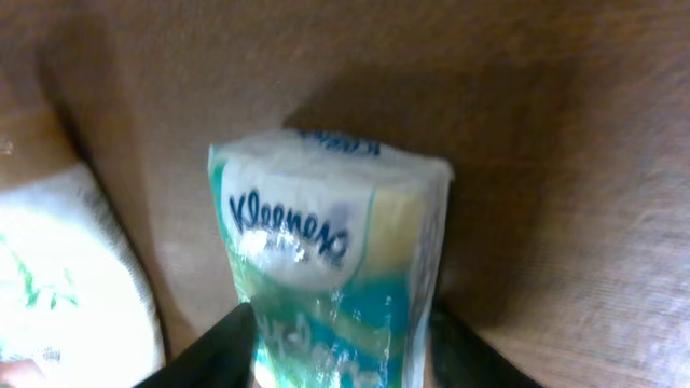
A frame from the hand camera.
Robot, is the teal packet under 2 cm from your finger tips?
no
